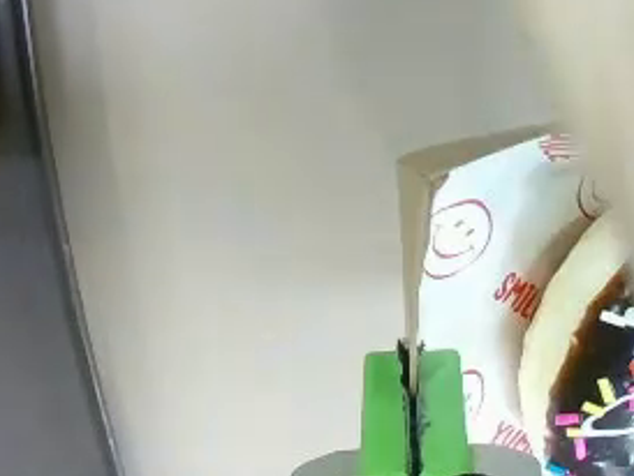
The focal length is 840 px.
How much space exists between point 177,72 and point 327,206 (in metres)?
0.088

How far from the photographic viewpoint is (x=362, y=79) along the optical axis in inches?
13.67

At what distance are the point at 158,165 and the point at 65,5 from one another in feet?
0.262

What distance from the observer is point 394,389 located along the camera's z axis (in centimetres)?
14.4

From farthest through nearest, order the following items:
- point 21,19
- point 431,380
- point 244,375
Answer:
point 244,375 → point 21,19 → point 431,380

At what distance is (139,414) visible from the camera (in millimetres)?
416

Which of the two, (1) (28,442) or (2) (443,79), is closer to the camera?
(2) (443,79)

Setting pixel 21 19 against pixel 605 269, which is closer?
pixel 605 269

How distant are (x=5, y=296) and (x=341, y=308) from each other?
160 millimetres

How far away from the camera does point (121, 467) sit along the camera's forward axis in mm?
427

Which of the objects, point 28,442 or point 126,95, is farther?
point 28,442

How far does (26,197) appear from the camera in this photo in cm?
36.4

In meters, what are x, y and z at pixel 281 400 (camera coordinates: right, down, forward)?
(-0.018, 0.081, 0.412)

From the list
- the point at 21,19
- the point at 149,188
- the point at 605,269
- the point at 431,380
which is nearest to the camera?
the point at 431,380

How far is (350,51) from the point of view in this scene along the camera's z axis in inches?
13.48

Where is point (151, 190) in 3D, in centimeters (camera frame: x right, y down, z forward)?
(-7.4, -2.0, 36.7)

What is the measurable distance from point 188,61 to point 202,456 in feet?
0.672

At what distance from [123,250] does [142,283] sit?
0.059 feet

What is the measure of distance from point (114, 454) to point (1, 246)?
0.125 metres

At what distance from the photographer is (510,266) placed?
17.6 centimetres

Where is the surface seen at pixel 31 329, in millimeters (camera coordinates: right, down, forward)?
(-139, 46, 391)

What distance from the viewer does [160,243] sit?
1.240 ft

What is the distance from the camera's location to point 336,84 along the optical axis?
34.8 centimetres
